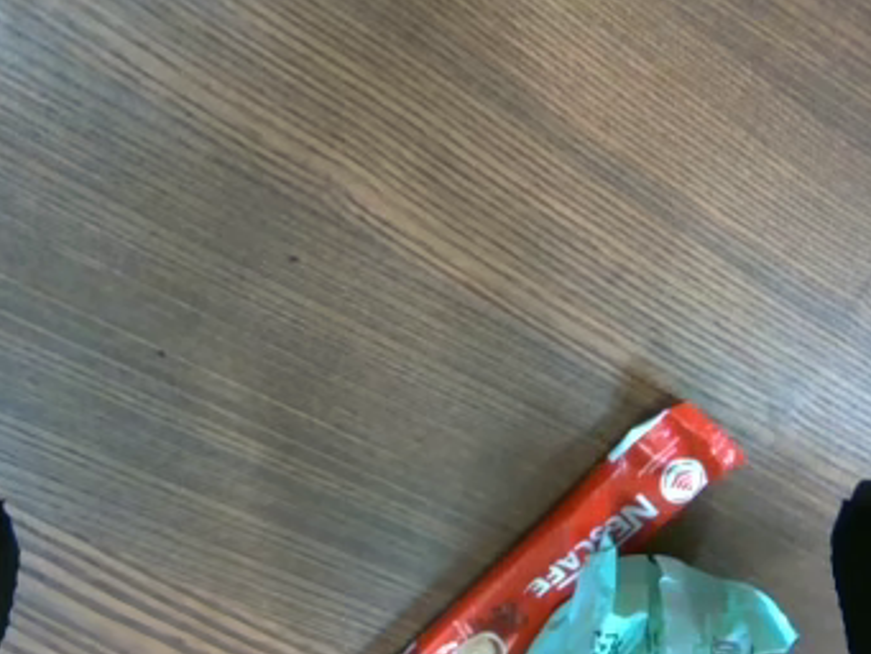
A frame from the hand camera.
Operator: Q: in the tool frame, how should the end effector translate to align with the pale green packet at x=657, y=632?
Robot: 63 millimetres right / 122 millimetres down.
Operator: What is the remaining forward travel for the fingers to reach the pale green packet at x=657, y=632?
Robot: 83 millimetres.
